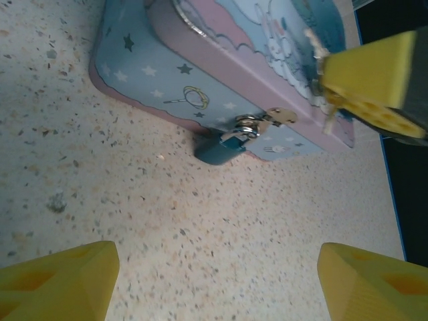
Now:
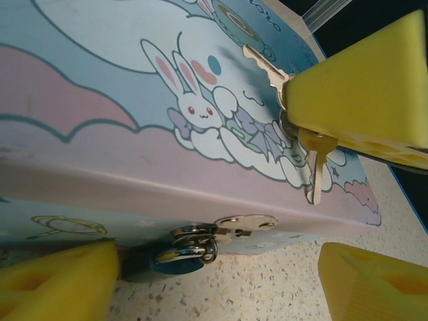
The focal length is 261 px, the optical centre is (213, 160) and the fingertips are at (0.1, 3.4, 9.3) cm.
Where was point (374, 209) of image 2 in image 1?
[350, 138]
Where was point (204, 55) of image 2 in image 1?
[280, 16]
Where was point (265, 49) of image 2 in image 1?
[311, 16]
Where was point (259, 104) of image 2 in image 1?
[301, 53]
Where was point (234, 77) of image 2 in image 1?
[292, 33]
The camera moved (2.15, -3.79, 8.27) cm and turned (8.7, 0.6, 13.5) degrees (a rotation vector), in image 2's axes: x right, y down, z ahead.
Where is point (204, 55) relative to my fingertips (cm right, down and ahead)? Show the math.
In image 1: (280, 16)
Lens distortion: small
Without the rotation = (280, 16) rotated by (-8.7, -0.6, -13.5) degrees = (244, 54)
Parallax in x = 244 - 204 = 40 px
Pixels from centre = 244 - 213 = 31 px
Depth = (focal length · move right - pixels from centre · move ahead) / parallax = (261 · 2.15 - 31 · 8.27) / 40 = (561.15 - 256.37) / 40 = 304.78 / 40 = 7.6 cm
Right of the camera = (x - centre x) · depth / focal length = (204 - 213) · 7.6 / 261 = -0.3 cm
Down from the camera = (y - centre y) · depth / focal length = (55 - 160) · 7.6 / 261 = -3.1 cm
From the fingertips = (right, down, depth) - fingertips = (-0.3, -3.1, 7.6) - (0.1, 3.4, 9.3) = (-0.4, -6.5, -1.7) cm
Between the fingers? no
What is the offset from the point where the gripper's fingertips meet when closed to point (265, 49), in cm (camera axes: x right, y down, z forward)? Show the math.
In image 1: (311, 16)
Lens distortion: small
Without the rotation = (311, 16) rotated by (-8.7, -0.6, -13.5) degrees = (272, 47)
Parallax in x = 272 - 265 = 7 px, too small to triangulate
Estimated depth ≈ 11.4 cm
Right of the camera = (x - centre x) · depth / focal length = (265 - 213) · 11.4 / 261 = 2.3 cm
Down from the camera = (y - centre y) · depth / focal length = (49 - 160) · 11.4 / 261 = -4.8 cm
From the fingertips = (right, down, depth) - fingertips = (2.3, -4.8, 11.4) - (0.1, 3.4, 9.3) = (2.2, -8.2, 2.1) cm
Between the fingers? no
